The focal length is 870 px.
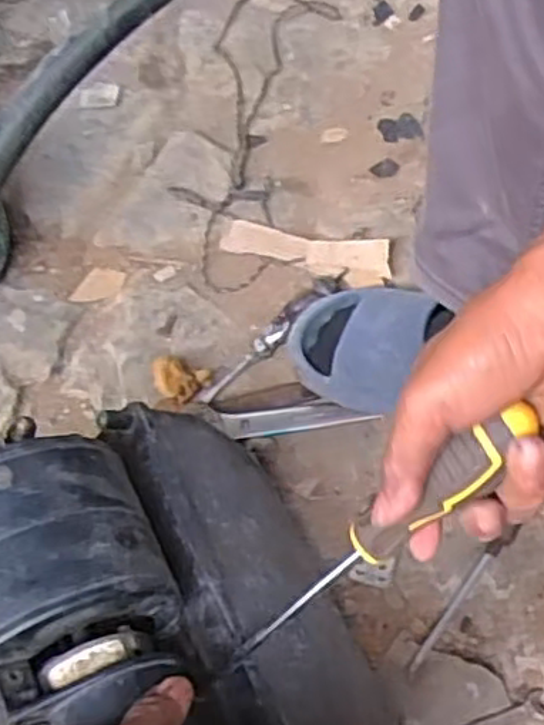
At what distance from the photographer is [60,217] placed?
90.8 cm

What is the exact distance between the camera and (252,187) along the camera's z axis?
0.89m

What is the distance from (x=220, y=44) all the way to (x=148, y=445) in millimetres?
567

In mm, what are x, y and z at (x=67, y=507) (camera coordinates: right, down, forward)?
(-105, 76, 467)

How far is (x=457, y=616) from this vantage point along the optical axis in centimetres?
66.8

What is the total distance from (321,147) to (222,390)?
11.69 inches

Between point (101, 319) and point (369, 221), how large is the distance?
0.28m

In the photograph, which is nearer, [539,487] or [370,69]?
[539,487]

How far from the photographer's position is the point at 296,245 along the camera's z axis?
0.85 meters

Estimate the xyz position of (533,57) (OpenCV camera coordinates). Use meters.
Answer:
(0.141, -0.165, 0.459)

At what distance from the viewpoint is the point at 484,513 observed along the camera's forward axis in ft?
1.23

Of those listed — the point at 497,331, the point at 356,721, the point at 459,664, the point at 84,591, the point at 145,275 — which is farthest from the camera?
the point at 145,275

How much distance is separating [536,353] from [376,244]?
1.593 feet

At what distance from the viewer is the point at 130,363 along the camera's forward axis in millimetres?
815

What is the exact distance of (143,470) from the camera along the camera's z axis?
1.824 ft

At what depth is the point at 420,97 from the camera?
929mm

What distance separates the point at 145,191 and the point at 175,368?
0.23 meters

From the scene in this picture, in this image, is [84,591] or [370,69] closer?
[84,591]

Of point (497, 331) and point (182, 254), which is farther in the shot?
point (182, 254)

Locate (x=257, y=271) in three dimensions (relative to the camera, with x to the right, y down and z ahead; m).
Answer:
(-0.013, -0.088, 0.849)

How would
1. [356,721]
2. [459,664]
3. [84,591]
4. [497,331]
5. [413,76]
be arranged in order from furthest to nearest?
[413,76] → [459,664] → [356,721] → [84,591] → [497,331]

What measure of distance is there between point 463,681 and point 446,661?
0.02 metres

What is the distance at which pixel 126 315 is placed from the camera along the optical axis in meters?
0.84
